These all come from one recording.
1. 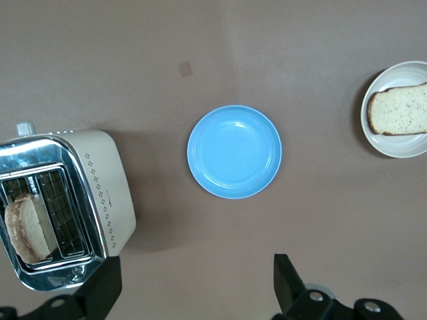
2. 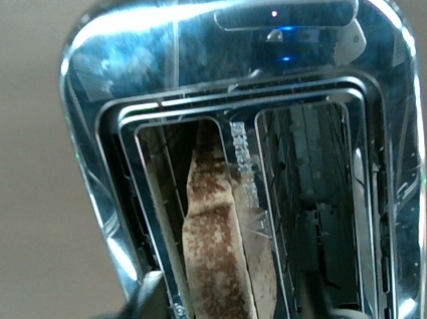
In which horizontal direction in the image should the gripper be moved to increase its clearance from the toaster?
left
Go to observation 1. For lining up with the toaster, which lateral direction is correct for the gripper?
left
